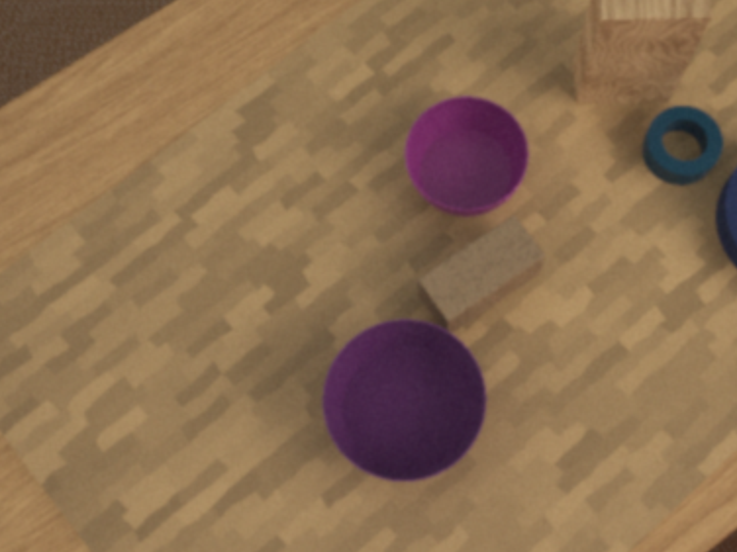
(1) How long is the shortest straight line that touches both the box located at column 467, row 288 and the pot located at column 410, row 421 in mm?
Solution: 6 mm.
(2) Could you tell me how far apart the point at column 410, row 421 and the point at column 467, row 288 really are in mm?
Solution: 98 mm.
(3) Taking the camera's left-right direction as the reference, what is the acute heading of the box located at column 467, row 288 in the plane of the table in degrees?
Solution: 34°.
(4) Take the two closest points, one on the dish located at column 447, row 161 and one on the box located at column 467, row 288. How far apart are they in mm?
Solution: 15 mm.
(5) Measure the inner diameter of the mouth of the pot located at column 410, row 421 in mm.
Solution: 101 mm.
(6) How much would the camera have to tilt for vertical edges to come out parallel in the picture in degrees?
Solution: 73°.
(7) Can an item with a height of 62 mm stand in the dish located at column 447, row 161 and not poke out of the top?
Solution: No.
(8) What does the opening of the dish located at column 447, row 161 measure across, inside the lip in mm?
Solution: 83 mm.
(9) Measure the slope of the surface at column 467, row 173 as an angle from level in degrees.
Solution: 0°.
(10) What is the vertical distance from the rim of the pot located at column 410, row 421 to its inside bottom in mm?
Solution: 41 mm.
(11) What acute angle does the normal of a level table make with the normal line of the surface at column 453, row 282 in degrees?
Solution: 0°.
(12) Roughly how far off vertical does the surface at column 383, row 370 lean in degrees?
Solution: 90°.
